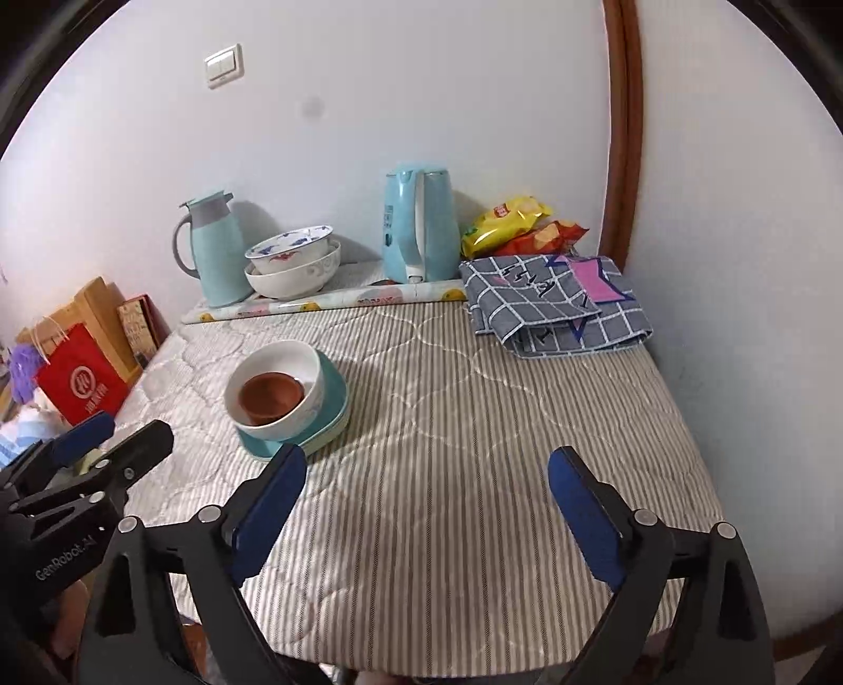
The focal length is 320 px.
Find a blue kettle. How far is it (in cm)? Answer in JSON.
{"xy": [420, 219], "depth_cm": 47.7}
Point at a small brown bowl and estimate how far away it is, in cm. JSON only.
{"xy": [270, 395], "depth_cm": 32.1}
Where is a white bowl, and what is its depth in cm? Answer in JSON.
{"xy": [294, 358], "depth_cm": 35.1}
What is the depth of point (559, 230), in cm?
48.2
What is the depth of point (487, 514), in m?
0.273
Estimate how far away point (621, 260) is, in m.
0.627
